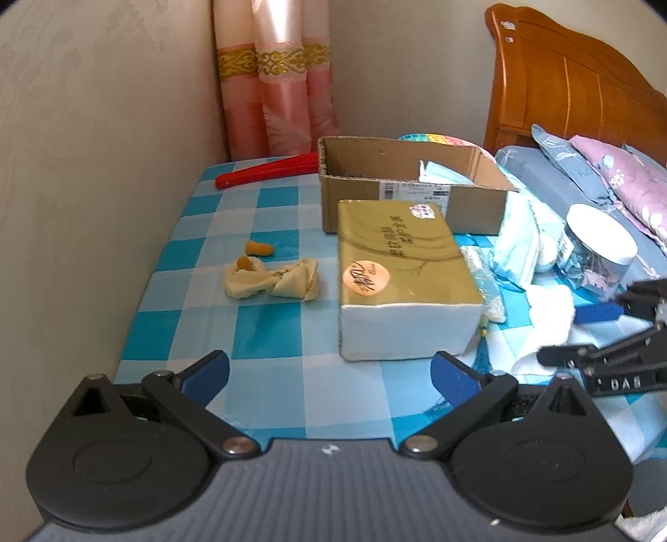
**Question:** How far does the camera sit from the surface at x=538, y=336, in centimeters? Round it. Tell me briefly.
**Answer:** The surface at x=538, y=336 has a depth from the camera of 20 centimeters.

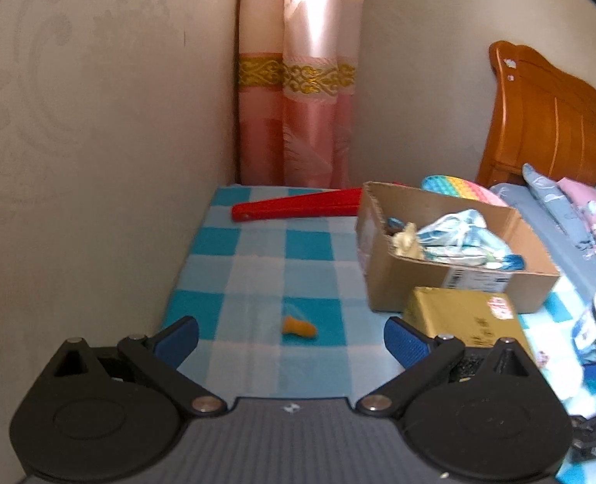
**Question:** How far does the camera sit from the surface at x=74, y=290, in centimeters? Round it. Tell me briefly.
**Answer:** The surface at x=74, y=290 has a depth from the camera of 12 centimeters.

